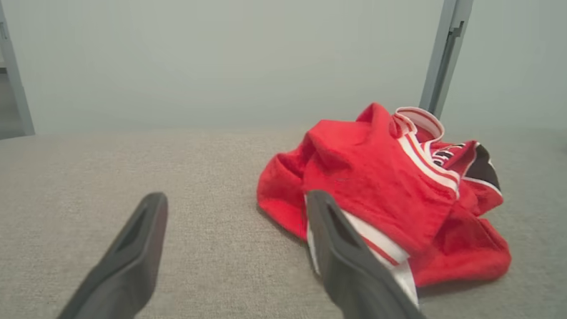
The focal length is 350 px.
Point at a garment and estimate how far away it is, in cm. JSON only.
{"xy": [412, 187], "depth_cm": 26.1}
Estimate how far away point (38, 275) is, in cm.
27.0
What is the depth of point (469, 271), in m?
0.25
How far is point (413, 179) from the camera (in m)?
0.26
